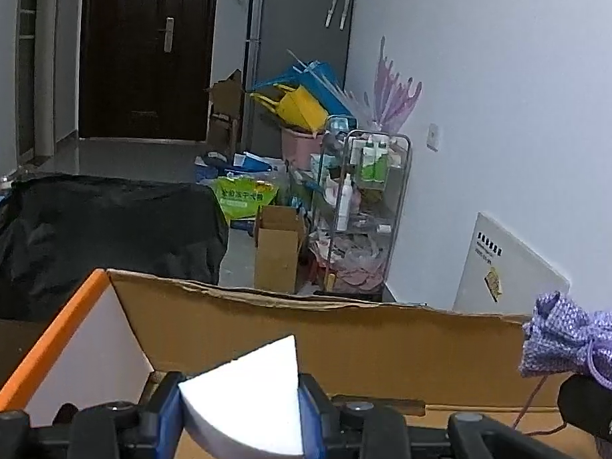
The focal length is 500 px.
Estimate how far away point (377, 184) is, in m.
1.658
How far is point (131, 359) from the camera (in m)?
0.262
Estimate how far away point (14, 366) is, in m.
0.281
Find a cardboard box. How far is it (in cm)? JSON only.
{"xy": [278, 227], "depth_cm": 193.8}
